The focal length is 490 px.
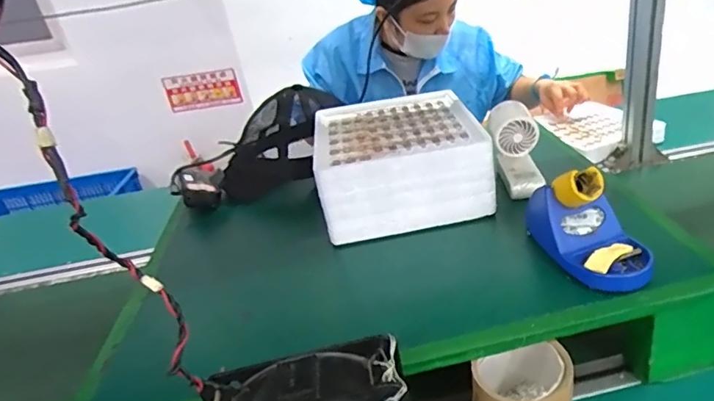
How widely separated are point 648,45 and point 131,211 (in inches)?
44.30

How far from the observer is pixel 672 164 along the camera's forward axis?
0.834m

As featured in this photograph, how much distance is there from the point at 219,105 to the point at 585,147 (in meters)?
1.767

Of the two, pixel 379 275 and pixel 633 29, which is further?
pixel 633 29

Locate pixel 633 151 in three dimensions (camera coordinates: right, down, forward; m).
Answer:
(0.502, -0.089, 0.831)

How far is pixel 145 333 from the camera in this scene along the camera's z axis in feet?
1.684

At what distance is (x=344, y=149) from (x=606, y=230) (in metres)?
0.313

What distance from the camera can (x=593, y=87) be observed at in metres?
1.987

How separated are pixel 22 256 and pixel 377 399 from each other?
1.044 m

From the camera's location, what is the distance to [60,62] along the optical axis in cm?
212.9

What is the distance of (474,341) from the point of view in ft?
1.346

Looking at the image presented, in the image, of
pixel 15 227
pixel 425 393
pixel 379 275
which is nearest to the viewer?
pixel 425 393

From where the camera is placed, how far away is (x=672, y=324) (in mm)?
415

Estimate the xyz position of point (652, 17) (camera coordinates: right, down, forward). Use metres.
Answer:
(0.463, -0.288, 0.715)

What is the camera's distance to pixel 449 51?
3.645 feet

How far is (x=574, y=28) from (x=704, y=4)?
77.1cm

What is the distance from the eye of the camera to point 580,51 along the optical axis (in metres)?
1.940

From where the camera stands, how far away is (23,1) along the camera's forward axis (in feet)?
1.994

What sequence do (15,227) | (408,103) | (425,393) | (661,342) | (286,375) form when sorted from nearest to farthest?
(286,375) → (661,342) → (425,393) → (408,103) → (15,227)

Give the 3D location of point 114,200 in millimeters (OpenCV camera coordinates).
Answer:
(-529, -1, 1196)

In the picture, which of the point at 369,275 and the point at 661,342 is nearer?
the point at 661,342

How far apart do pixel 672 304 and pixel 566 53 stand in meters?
1.805
